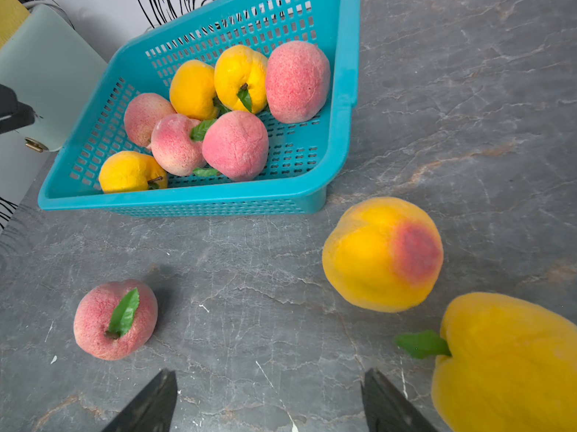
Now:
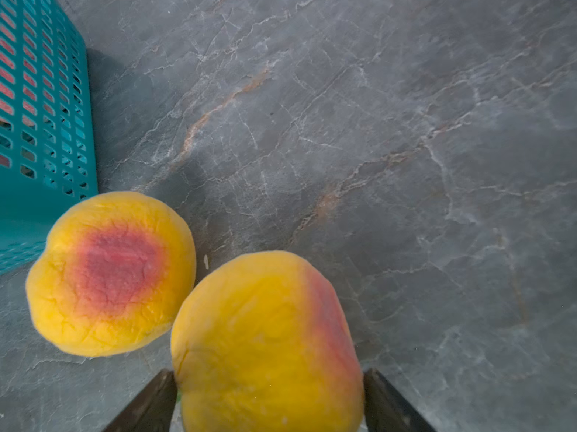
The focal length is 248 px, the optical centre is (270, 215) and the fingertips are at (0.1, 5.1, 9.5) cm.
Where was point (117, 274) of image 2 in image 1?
[419, 257]
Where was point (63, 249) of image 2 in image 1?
[387, 225]
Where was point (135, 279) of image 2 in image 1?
[426, 265]
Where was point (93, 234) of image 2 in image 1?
[408, 225]
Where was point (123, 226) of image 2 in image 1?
[423, 227]
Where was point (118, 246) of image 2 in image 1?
[420, 239]
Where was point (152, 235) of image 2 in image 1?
[436, 241]
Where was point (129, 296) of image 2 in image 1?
[421, 275]
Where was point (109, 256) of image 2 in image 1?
[415, 243]
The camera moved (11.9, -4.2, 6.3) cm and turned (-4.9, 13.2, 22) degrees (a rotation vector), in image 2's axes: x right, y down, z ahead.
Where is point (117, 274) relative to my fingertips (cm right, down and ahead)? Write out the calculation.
Same point in image 1: (419, 257)
Lens distortion: small
Corrected for the turn = (419, 257) rotated by (4.9, -13.2, -22) degrees = (351, 190)
Shift in x = 351 − 117 = 234 px
Pixels from centre = 351 − 270 = 81 px
Depth = (focal length × move right − pixels from centre × move ahead) ÷ shift = (248 × 11.9 − 81 × 6.3) ÷ 234 = (2951.2 − 510.3) ÷ 234 = 2440.9 ÷ 234 = 10.4 cm
Right of the camera ≈ -6.4 cm
Down from the camera ≈ 2.3 cm
Offset = (right, down, depth) − fingertips = (-6.4, 2.3, 10.4) − (0.1, 5.1, 9.5) = (-6.5, -2.8, 0.9) cm
Would closing now pinch that exact spot? no
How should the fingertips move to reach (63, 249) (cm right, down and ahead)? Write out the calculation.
Same point in image 1: (387, 225)
Lens distortion: small
Corrected for the turn = (387, 225) rotated by (4.9, -13.2, -22) degrees = (317, 173)
Shift in x = 317 − 63 = 254 px
Pixels from centre = 317 − 270 = 47 px
Depth = (focal length × move right − pixels from centre × move ahead) ÷ shift = (248 × 11.9 − 47 × 6.3) ÷ 254 = (2951.2 − 296.1) ÷ 254 = 2655.1 ÷ 254 = 10.5 cm
Right of the camera = (x − centre x) × depth ÷ focal length = (63 − 270) × 10.5 ÷ 248 = -8.8 cm
Down from the camera = (y − centre y) × depth ÷ focal length = (249 − 215) × 10.5 ÷ 248 = 1.4 cm
Offset = (right, down, depth) − fingertips = (-8.8, 1.4, 10.5) − (0.1, 5.1, 9.5) = (-8.9, -3.7, 1.0) cm
Would closing now pinch that exact spot? no
